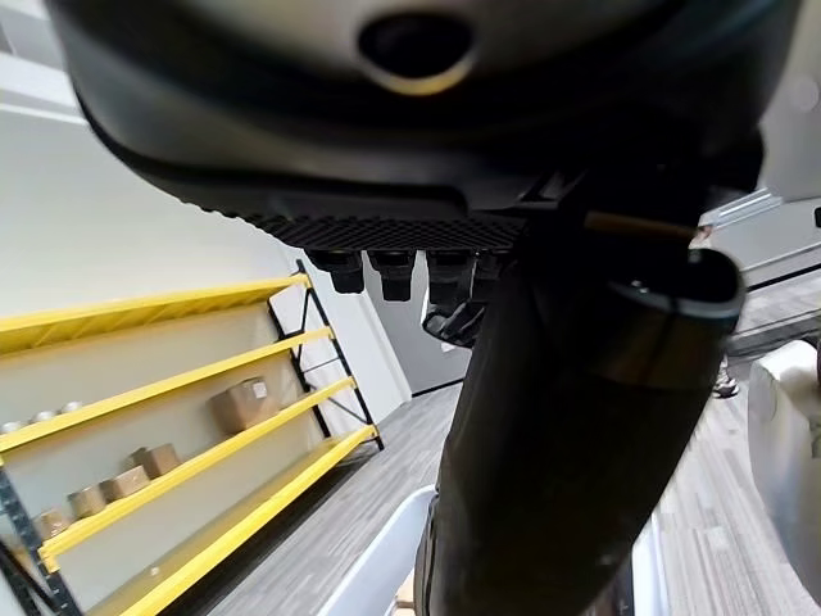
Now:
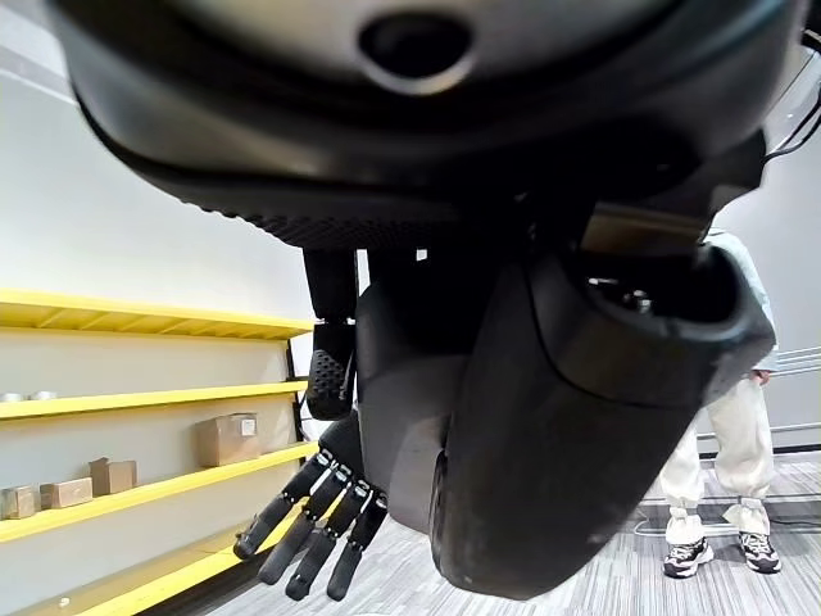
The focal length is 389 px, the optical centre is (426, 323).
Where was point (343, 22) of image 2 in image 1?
on the gripper
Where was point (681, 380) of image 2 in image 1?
on the gripper
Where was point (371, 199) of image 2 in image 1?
on the gripper
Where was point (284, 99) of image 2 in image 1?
on the gripper
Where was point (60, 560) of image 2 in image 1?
[138, 537]
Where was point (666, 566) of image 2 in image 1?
hidden
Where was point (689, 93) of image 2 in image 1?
on the gripper
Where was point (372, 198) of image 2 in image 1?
on the gripper
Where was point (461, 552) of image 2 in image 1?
on the gripper
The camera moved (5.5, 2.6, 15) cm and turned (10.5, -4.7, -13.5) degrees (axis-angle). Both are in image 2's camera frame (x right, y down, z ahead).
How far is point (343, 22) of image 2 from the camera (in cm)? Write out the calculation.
Same point in image 1: it moves with the camera, so can't triangulate
Estimated depth ≈ 4.7 cm
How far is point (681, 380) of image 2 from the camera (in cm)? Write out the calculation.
Same point in image 1: it moves with the camera, so can't triangulate
Estimated depth ≈ 6.2 cm
